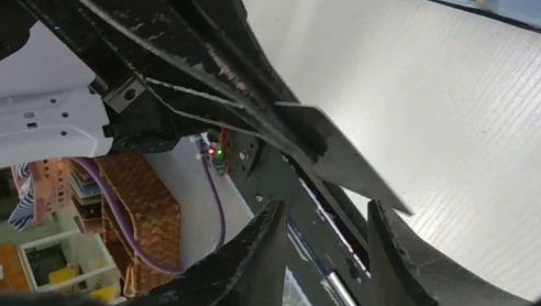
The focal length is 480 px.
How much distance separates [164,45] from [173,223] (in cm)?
66.7

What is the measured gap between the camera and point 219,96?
19.7 cm

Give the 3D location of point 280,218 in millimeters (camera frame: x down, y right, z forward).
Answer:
(19, 3, 135)

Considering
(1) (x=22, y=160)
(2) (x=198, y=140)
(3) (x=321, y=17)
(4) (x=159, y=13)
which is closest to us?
(4) (x=159, y=13)

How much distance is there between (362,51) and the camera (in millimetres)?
389

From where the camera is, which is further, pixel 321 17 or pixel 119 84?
pixel 321 17

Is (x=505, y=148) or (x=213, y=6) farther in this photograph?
(x=505, y=148)

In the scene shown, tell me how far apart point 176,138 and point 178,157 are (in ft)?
0.705

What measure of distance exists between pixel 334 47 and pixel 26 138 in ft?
0.967

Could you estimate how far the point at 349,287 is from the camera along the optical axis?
1.560ft

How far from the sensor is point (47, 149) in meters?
0.477

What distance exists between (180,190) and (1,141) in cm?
35.6

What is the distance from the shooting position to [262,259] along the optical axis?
0.102 meters

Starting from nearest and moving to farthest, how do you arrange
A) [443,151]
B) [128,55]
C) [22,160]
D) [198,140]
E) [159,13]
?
[159,13]
[128,55]
[443,151]
[22,160]
[198,140]

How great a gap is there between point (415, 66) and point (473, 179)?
9.4cm

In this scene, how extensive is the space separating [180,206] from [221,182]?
0.581ft

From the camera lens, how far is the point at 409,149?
369 millimetres

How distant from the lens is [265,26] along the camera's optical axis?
496 millimetres

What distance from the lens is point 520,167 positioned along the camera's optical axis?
0.291m

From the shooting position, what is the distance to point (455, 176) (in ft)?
1.104

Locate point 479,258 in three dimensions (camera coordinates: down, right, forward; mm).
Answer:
(78, 155, 335)

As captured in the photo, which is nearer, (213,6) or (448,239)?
(213,6)

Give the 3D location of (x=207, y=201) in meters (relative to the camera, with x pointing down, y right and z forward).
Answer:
(0.072, -0.090, 0.713)
